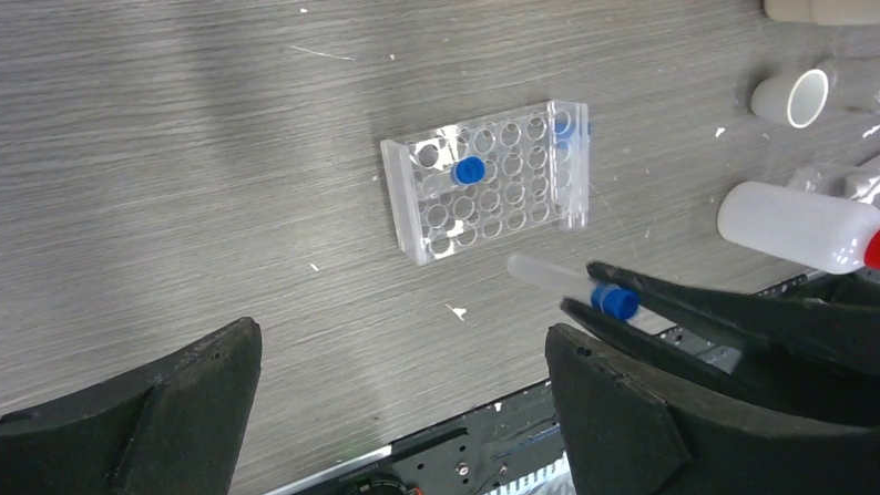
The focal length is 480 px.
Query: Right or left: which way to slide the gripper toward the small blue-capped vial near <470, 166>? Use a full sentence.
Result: To center on the small blue-capped vial near <470, 166>, the arm must translate right.
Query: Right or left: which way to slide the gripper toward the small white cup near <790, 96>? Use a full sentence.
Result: To center on the small white cup near <790, 96>, the arm must translate right.
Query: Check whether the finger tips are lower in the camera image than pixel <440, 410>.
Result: No.
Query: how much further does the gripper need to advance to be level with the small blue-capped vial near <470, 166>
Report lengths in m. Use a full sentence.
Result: The small blue-capped vial near <470, 166> lies ahead of the gripper tips, along the gripper axis, by 0.174 m.
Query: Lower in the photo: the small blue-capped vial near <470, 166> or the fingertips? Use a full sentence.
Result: In the photo, the fingertips appear lower than the small blue-capped vial near <470, 166>.
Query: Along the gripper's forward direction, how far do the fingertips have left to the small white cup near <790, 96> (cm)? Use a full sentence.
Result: The forward offset of the small white cup near <790, 96> from the gripper's fingertips along the gripper's axis is 26.6 cm.
